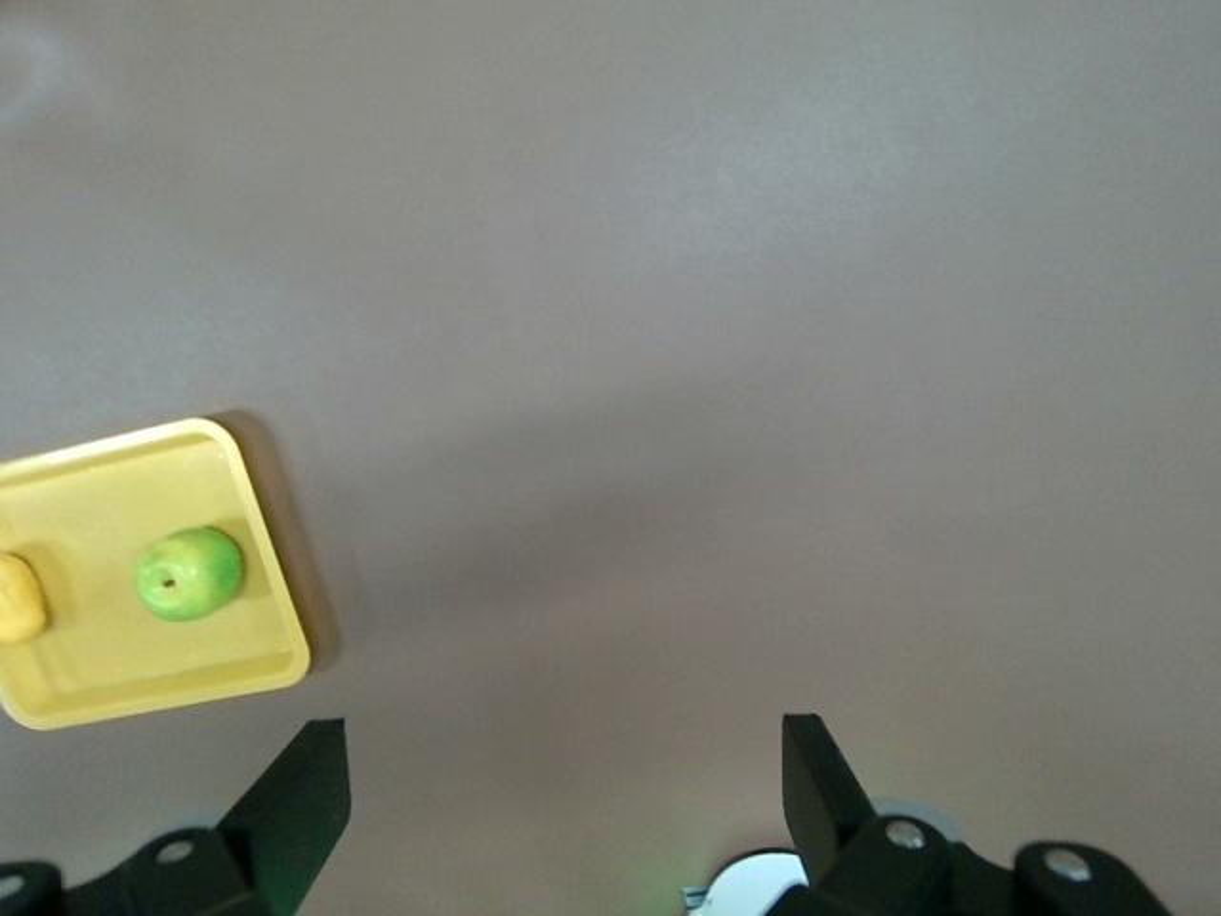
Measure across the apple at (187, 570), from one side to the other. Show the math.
Physical size ≈ 7.7 cm
Edges: (170, 535), (209, 613)
Apparent size = √((209 − 170)² + (613 − 535)²) = 87 px
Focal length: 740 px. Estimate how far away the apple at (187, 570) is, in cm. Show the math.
Distance from the camera = focal length × physical size / apparent size = 740 × 7.7 / 87 = 65.5 cm
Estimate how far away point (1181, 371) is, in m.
0.583
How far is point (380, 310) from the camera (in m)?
0.631
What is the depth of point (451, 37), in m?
0.574
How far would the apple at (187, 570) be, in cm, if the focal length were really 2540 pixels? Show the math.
Distance from the camera = focal length × physical size / apparent size = 2540 × 7.7 / 87 = 224.8 cm
